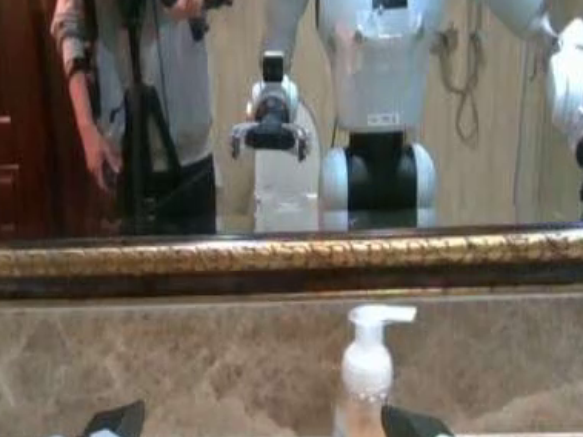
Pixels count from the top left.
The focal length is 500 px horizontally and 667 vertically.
Seen from the camera, the surface at <514, 150> lies at a depth of 2.807 meters.
Seen from the camera, the surface at <509, 340> lies at a depth of 0.537 meters.
Seen from the camera, the surface at <102, 280> lies at a depth of 0.511 meters.
Seen from the camera, the surface at <282, 185> lies at a depth of 2.501 meters.
Seen from the camera, the surface at <522, 8> lies at a depth of 1.128 meters.
Seen from the camera, the surface at <500, 345> lies at a depth of 0.537 meters.
Seen from the camera, the surface at <333, 385> lies at a depth of 0.536 meters.
From the surface at <102, 280> to the surface at <522, 8> it is 0.998 meters.
